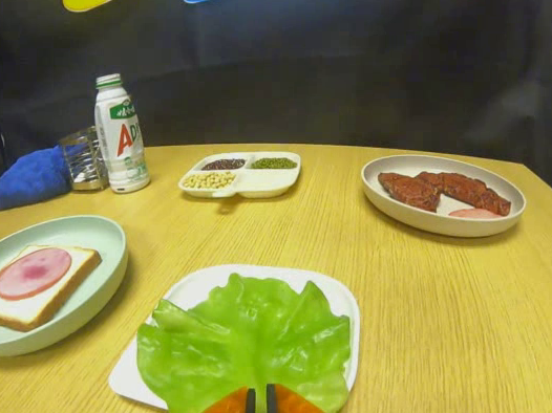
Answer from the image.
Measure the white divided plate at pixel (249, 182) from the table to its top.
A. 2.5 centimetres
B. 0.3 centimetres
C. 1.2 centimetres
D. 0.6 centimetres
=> A. 2.5 centimetres
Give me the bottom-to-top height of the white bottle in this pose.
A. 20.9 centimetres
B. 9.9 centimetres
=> A. 20.9 centimetres
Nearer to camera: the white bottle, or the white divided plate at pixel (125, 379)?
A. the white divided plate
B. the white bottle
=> A. the white divided plate
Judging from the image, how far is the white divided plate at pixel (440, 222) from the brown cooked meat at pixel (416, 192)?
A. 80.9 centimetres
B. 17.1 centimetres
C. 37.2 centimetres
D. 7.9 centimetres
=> D. 7.9 centimetres
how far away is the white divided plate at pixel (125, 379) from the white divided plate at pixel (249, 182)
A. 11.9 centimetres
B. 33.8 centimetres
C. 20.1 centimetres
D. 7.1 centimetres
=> B. 33.8 centimetres
